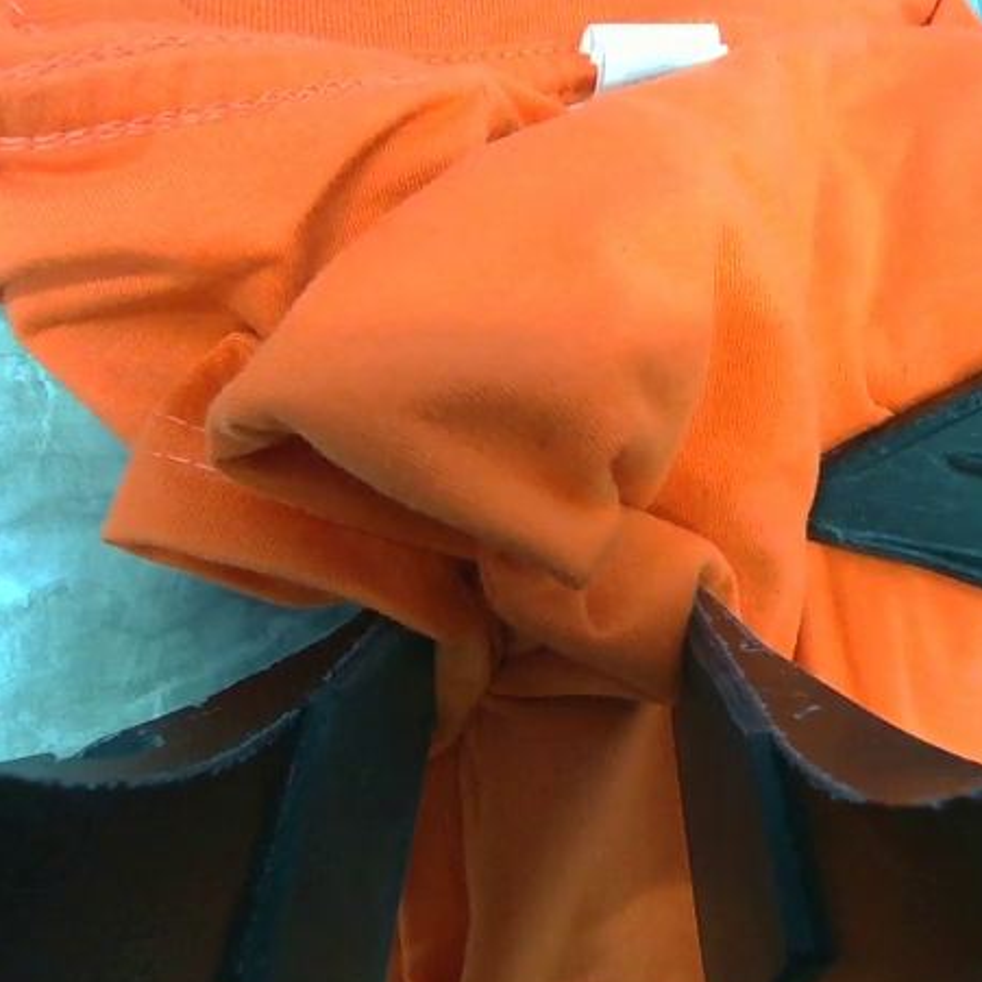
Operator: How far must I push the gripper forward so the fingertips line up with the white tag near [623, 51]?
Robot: 8.3 cm
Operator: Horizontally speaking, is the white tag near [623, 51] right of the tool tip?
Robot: Yep
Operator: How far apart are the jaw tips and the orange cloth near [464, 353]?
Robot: 6.2 cm
